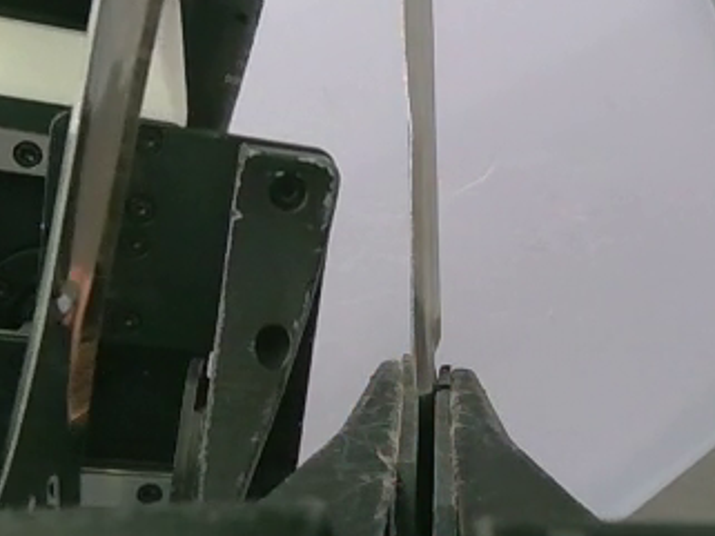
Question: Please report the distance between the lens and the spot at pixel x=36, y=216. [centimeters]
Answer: About 20.5 cm

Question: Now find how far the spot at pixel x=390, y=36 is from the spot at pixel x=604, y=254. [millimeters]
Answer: About 265 mm

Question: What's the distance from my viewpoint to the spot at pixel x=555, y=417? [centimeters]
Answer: About 75.2 cm

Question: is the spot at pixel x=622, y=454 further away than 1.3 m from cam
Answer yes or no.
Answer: No

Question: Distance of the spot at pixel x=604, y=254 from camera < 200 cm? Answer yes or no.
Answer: Yes

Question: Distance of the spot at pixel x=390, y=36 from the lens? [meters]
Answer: About 0.696 m

